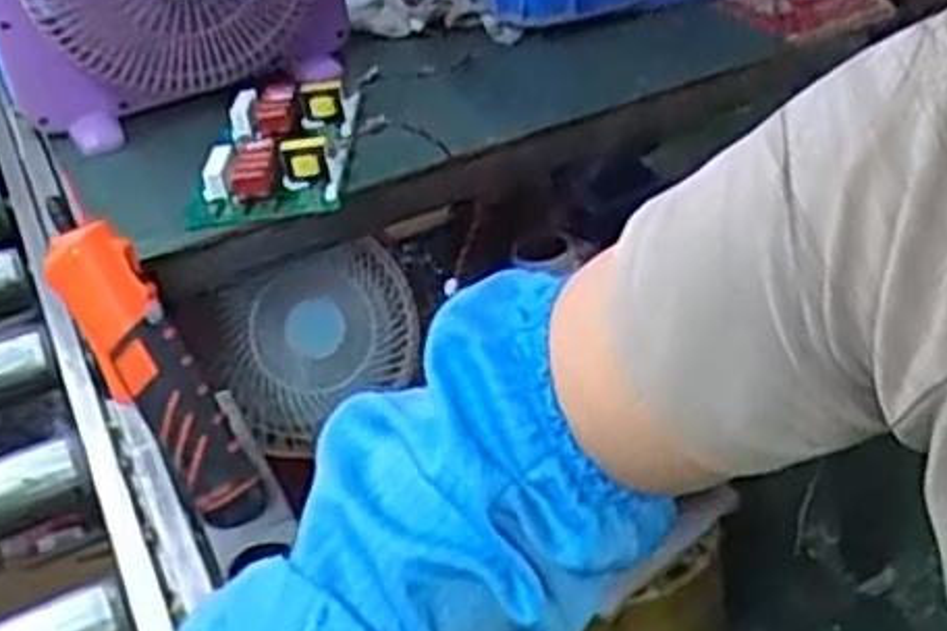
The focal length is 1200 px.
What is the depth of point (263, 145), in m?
0.962
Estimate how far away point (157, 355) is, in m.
0.676
